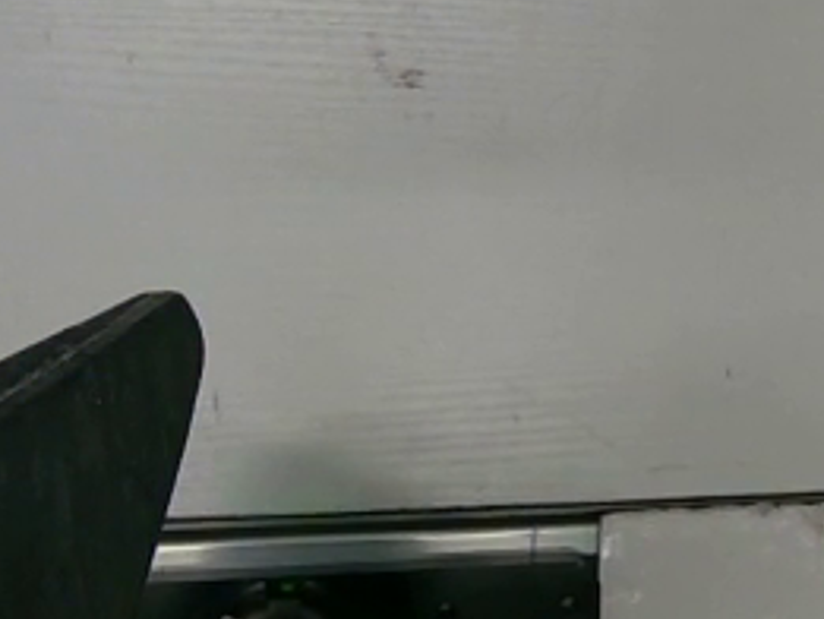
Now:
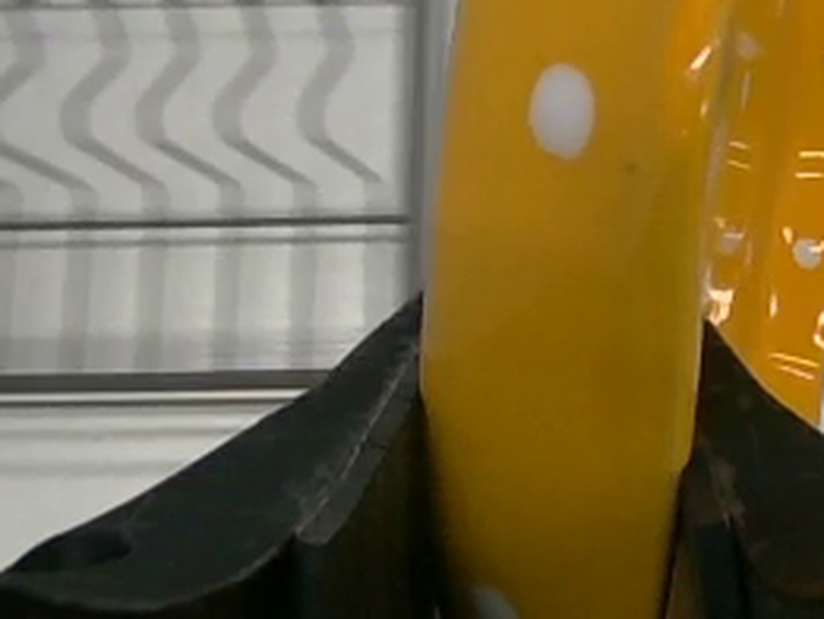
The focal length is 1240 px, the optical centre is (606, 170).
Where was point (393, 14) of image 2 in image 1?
out of view
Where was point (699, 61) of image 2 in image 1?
moved
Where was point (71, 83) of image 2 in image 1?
out of view
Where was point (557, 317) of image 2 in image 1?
out of view
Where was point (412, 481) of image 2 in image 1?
on the gripper
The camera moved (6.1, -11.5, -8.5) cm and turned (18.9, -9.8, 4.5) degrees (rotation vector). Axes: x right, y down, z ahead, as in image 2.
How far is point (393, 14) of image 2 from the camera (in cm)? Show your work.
Same point in image 1: out of view, so can't triangulate
Depth by eye ≈ 56.2 cm
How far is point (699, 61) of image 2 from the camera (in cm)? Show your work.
Same point in image 1: it moved, so can't triangulate
Depth by eye ≈ 9.2 cm
